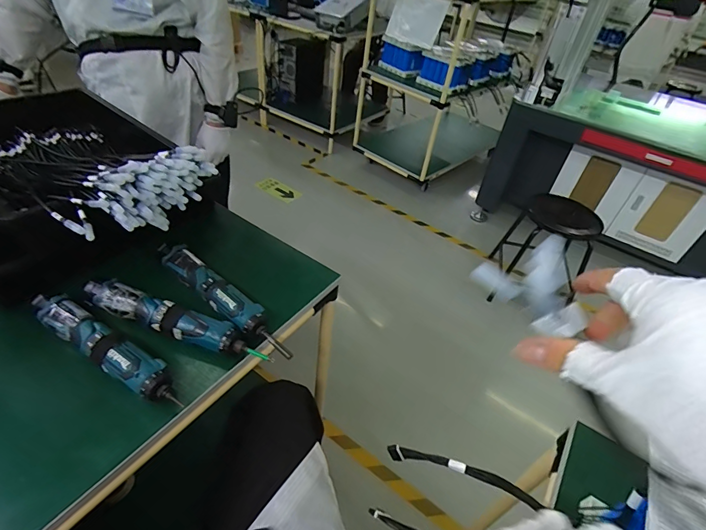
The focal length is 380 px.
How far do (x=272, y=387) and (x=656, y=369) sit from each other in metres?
0.59

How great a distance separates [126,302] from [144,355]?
98mm

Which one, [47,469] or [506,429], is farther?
[506,429]

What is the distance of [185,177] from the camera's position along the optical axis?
21.47 inches

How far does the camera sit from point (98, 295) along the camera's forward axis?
56.5 centimetres

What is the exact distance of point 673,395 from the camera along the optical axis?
0.550ft

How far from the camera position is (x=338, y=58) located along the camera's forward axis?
245.8 centimetres

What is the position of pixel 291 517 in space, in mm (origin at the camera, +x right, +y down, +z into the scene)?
(-80, 329, 497)

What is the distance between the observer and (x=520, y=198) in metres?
2.15

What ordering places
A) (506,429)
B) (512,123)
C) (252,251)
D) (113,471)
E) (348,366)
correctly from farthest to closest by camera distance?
(348,366), (506,429), (512,123), (252,251), (113,471)

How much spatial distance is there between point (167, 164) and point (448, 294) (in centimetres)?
197.2

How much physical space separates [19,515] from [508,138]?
217.0 centimetres

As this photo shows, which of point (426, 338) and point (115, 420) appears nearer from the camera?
point (115, 420)

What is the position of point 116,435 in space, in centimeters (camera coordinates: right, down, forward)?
(-28.7, 20.8, 46.4)

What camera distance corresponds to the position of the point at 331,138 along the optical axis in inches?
99.51

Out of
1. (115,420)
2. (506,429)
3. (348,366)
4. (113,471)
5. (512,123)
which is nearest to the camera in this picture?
(113,471)

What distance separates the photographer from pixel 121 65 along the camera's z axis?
0.87 meters

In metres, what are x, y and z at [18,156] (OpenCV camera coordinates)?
(-0.564, -0.184, 0.644)

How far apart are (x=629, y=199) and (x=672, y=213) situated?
0.611 feet

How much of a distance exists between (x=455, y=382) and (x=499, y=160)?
1.36 meters

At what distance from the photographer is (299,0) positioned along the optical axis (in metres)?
2.36

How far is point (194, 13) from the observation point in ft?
3.11

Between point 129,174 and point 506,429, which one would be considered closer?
point 129,174
